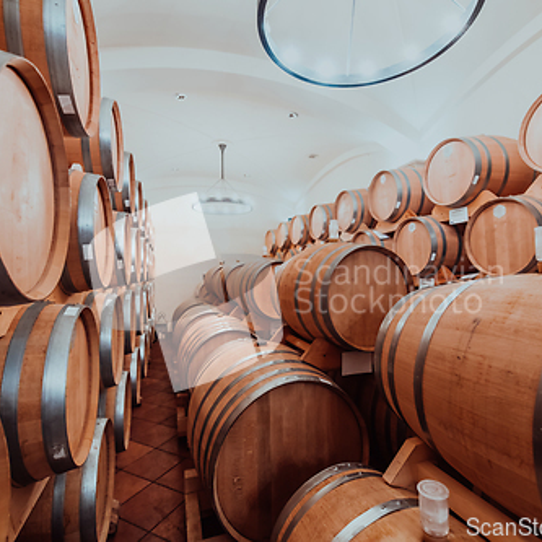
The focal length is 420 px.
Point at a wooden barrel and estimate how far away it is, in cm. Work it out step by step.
Location: (41, 386)
Opposite edges: (39, 303), (43, 479)
Apparent size = √((43 − 39)² + (479 − 303)²) = 176 px
Physical size ≈ 66.0 cm
Distance = focal length × physical size / apparent size = 420 × 66.0 / 176 = 157.5 cm
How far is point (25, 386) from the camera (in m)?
1.530
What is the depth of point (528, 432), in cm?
143.0
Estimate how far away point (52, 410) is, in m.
1.539
